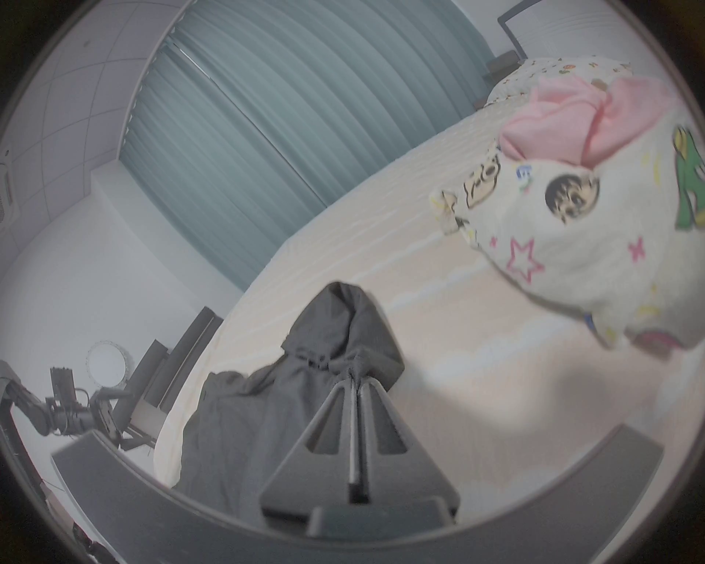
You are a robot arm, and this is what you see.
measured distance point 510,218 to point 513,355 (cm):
7.6
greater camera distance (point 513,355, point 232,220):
point 232,220
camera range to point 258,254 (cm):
188.7
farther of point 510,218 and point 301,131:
point 301,131
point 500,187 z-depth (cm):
9.3
